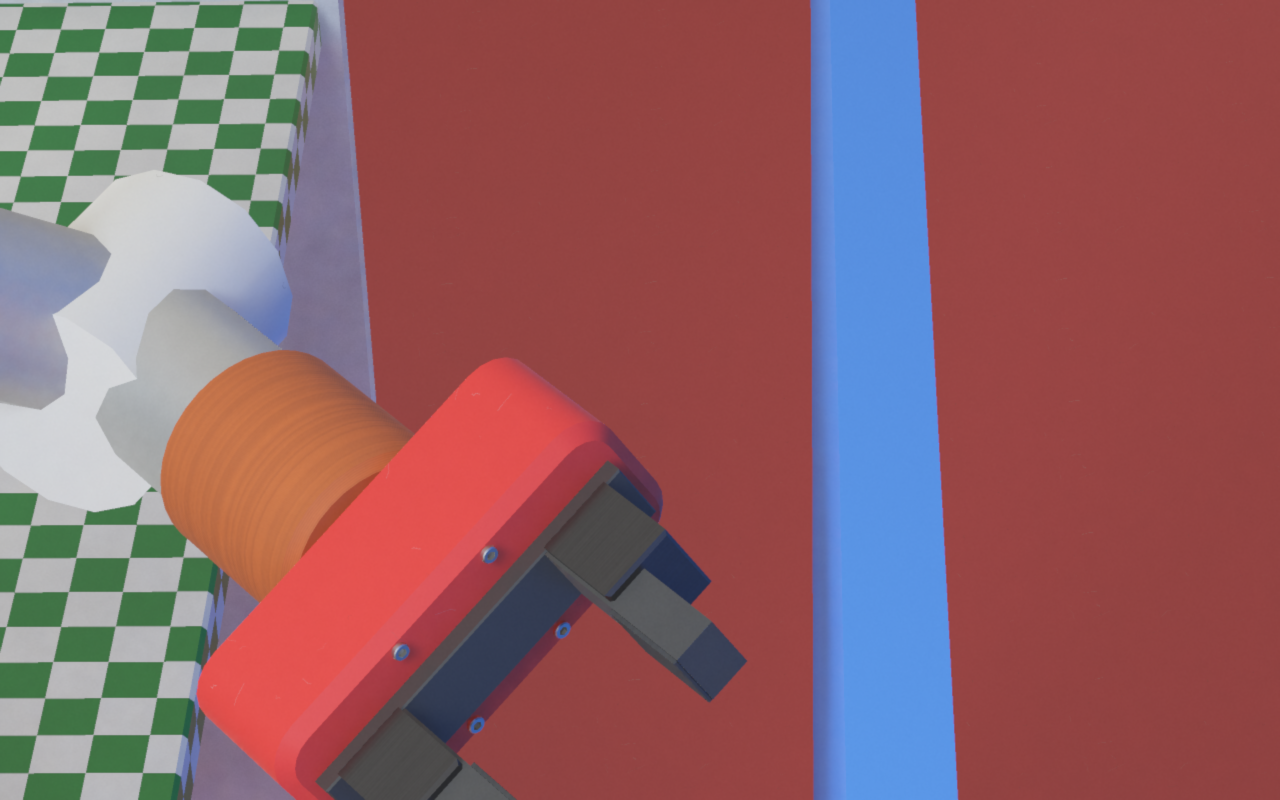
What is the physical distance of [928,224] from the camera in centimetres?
312.0

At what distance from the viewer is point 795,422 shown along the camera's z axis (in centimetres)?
291.9

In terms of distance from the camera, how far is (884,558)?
0.787 m

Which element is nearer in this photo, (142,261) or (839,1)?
(839,1)

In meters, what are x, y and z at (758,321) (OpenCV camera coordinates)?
(0.088, -0.058, 3.022)

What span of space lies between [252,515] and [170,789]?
1.503ft

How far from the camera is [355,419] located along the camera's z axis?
3.608 feet

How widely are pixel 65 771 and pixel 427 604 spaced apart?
52.2 centimetres

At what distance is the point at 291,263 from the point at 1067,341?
103.0 centimetres

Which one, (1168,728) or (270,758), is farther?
(1168,728)

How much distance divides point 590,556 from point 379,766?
7.6 centimetres

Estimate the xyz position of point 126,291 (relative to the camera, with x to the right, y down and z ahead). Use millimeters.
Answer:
(-146, -31, 1156)

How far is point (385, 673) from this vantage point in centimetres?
105.1

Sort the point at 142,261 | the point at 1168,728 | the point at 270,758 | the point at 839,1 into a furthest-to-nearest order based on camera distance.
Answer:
the point at 1168,728 → the point at 142,261 → the point at 270,758 → the point at 839,1

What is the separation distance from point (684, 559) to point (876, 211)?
0.188m

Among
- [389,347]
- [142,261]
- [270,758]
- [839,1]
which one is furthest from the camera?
[389,347]

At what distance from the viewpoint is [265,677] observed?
105.7 centimetres

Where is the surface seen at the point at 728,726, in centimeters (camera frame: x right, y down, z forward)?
(5.8, 21.3, 265.4)

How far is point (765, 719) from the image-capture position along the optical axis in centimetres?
265.8

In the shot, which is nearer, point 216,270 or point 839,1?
point 839,1

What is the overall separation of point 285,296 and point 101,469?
7.9 centimetres

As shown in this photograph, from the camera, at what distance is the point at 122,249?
116.8cm

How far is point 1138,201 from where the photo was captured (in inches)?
123.51
